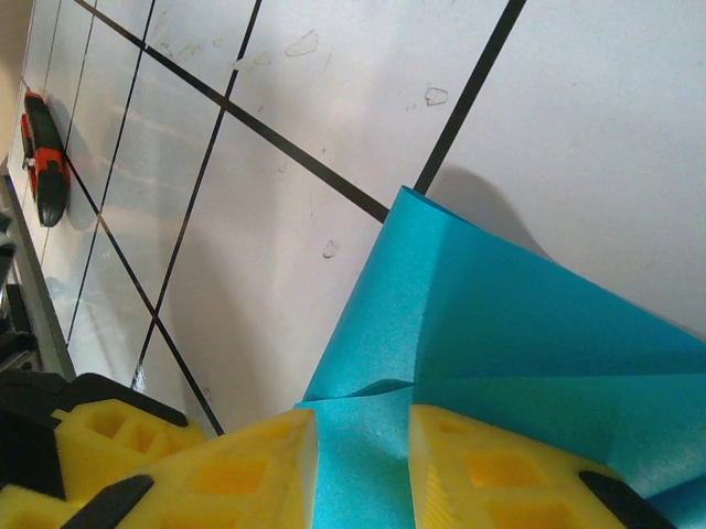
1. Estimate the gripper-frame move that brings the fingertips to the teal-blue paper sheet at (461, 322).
20 mm to the right, 24 mm up and 6 mm forward
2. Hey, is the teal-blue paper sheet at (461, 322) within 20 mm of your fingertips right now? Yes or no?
No
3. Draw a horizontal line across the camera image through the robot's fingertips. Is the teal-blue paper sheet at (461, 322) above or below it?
Above
